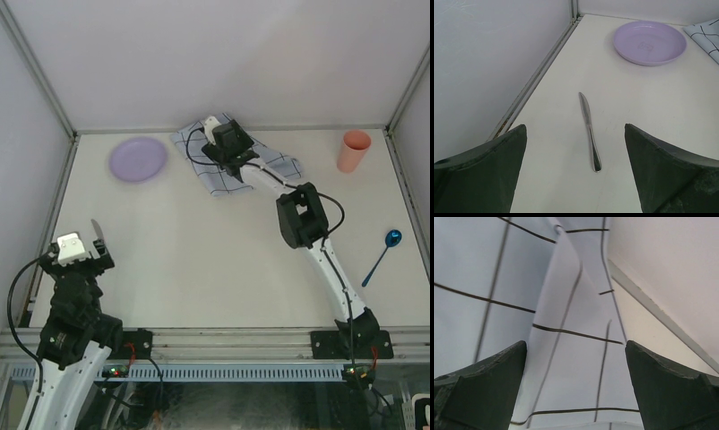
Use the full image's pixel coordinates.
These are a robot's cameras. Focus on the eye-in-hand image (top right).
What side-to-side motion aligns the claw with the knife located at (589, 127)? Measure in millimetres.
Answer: 27 right
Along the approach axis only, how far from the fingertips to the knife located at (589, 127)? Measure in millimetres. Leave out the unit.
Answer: 116
